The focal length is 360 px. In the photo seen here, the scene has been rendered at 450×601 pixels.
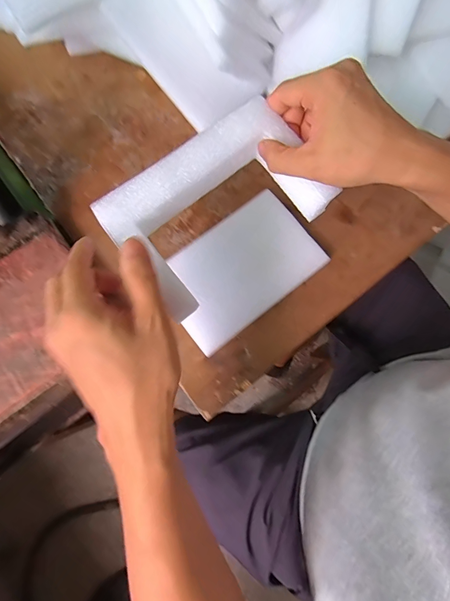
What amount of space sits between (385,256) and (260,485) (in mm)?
331

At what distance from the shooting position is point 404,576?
21.0 cm

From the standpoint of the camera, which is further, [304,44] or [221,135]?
[304,44]

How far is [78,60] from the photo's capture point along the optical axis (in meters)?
0.47

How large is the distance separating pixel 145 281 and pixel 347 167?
0.17 metres

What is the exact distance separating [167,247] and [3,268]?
17.7 cm

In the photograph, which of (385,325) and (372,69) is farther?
(385,325)

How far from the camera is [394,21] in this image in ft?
1.29

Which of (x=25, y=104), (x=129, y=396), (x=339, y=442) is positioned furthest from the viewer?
(x=25, y=104)

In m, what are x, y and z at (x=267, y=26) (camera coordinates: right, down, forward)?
(0.049, -0.310, 0.409)

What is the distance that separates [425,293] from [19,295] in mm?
583

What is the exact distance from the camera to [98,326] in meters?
0.22

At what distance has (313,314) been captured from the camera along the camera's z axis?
1.337 feet

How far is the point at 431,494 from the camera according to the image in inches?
8.88

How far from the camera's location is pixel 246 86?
0.42 m

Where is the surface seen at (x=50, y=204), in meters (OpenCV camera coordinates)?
(-0.208, -0.114, 0.430)

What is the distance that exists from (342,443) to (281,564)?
209mm

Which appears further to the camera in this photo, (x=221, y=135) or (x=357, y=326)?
(x=357, y=326)

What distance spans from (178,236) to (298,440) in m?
0.31

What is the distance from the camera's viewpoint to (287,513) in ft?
1.50

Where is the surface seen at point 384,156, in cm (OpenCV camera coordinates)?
(11.6, -10.4, 26.3)

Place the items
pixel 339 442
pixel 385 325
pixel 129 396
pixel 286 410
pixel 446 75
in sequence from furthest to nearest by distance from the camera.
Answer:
pixel 286 410, pixel 385 325, pixel 446 75, pixel 339 442, pixel 129 396

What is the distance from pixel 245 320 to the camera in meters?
0.40
